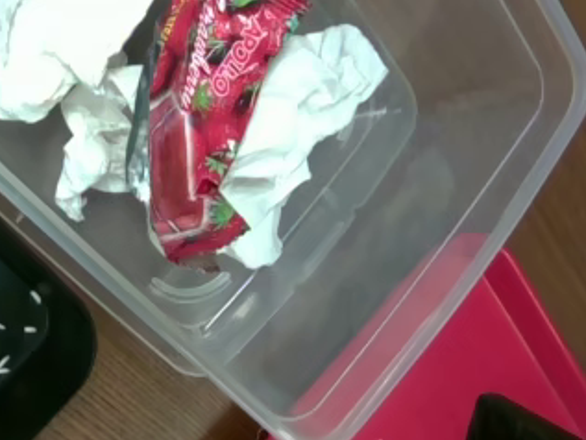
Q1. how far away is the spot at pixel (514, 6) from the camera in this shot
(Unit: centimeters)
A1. 24.7 centimeters.

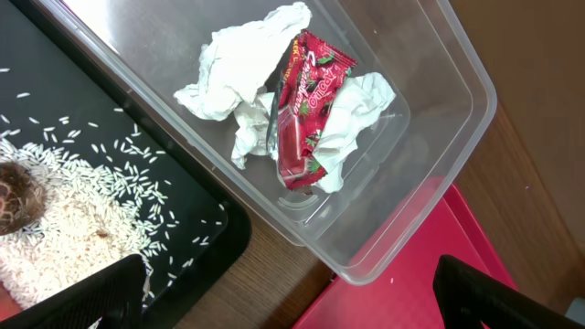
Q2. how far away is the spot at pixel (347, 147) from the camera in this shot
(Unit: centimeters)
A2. 27.2 centimeters.

